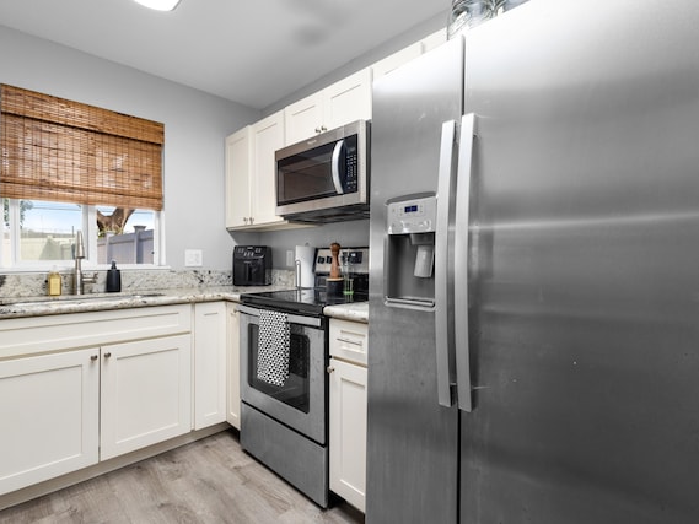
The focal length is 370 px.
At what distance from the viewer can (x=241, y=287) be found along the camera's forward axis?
2.76m

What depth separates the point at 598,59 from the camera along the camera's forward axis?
2.54ft

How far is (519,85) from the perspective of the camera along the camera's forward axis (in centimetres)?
89

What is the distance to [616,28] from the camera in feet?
2.47

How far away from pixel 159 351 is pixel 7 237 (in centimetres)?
116

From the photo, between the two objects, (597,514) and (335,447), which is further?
(335,447)

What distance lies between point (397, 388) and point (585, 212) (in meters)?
0.74

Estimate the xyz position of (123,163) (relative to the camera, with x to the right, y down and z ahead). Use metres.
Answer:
(-1.54, -0.67, 2.54)

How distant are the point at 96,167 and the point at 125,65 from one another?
0.74 metres

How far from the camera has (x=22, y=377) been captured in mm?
1679

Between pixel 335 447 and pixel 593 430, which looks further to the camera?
pixel 335 447

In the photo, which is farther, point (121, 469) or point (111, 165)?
point (111, 165)

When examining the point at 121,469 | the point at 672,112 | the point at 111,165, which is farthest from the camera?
the point at 111,165

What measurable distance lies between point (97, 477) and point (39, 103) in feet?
7.04

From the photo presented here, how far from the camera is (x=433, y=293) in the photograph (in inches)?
43.4

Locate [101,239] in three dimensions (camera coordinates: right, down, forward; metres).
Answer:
(-1.72, -0.15, 2.58)

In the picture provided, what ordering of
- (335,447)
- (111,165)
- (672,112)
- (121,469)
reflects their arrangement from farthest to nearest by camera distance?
(111,165) → (121,469) → (335,447) → (672,112)

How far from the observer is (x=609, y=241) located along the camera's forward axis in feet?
2.48

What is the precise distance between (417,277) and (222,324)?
1606 mm

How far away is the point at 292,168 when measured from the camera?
221 centimetres

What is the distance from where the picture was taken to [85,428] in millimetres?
1832

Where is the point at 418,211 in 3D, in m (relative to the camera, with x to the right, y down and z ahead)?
(0.21, -0.15, 1.11)

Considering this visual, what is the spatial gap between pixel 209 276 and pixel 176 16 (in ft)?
5.68
